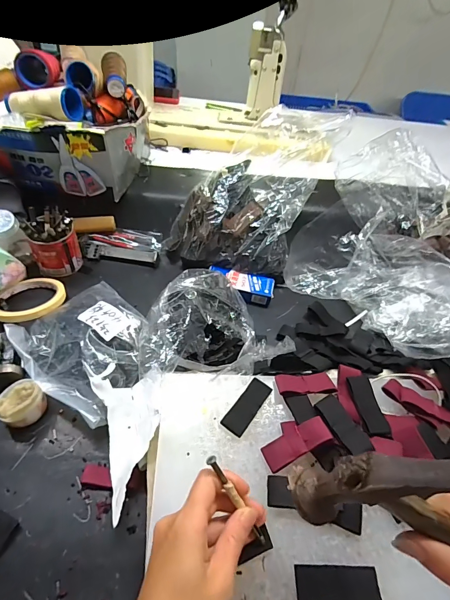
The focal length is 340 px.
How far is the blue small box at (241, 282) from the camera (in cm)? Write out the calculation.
Edge pixels: (210, 270), (274, 284)
Real size: about 10.5 cm
Apparent size = sqrt((274 - 210)^2 + (284 - 270)^2) = 66 px
Distance = focal length * real size / apparent size = 340 * 10.5 / 66 = 54.1 cm
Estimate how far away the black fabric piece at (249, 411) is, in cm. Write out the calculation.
Edge pixels: (264, 383), (228, 431)
Real size: about 6.4 cm
Apparent size = sqrt((264 - 228)^2 + (431 - 383)^2) = 60 px
Distance = focal length * real size / apparent size = 340 * 6.4 / 60 = 36.3 cm
